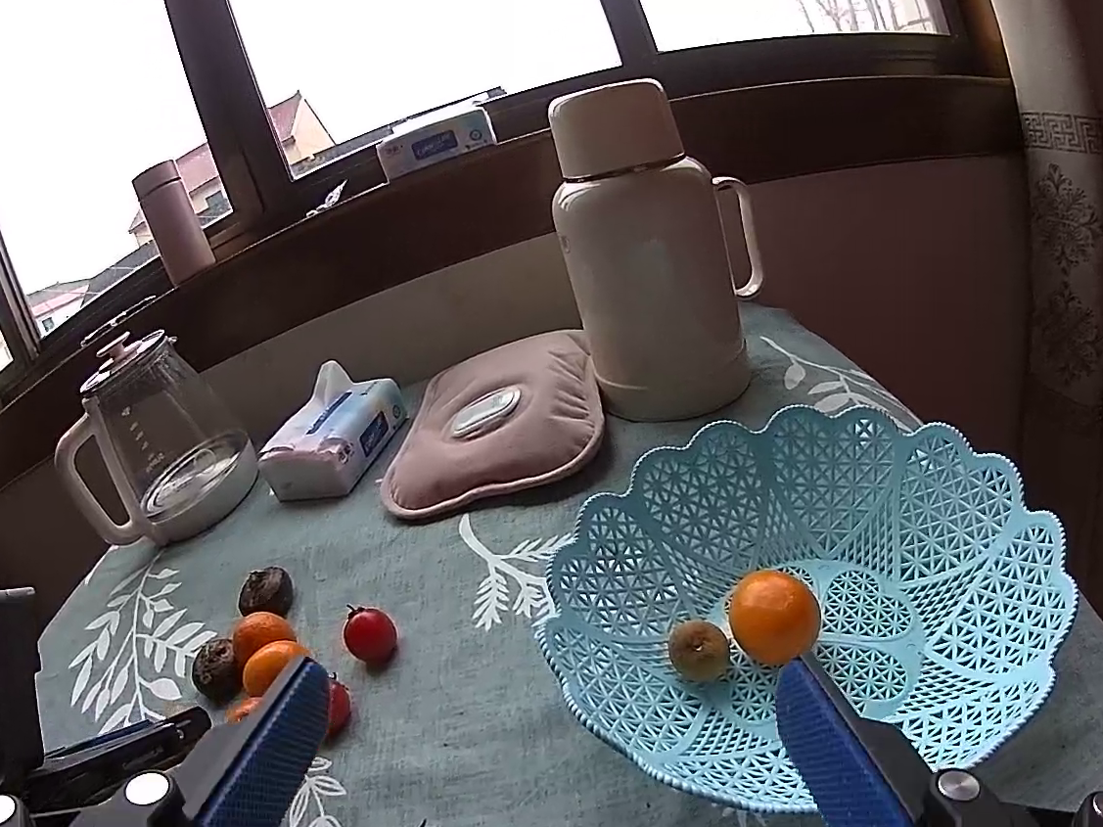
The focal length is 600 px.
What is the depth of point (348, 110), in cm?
65.4
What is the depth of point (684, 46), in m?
0.603
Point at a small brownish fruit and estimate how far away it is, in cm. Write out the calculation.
Location: (698, 646)
Opposite edges: (668, 650), (729, 650)
Size in pixels = 729 - 668 = 61 px
True size: about 2.5 cm
Depth = focal length * true size / size in pixels = 600 * 2.5 / 61 = 24.6 cm
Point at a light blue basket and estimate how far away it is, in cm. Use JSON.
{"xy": [947, 593], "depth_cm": 22.5}
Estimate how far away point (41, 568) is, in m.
0.785
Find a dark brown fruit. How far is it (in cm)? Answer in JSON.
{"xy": [213, 672], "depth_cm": 32.0}
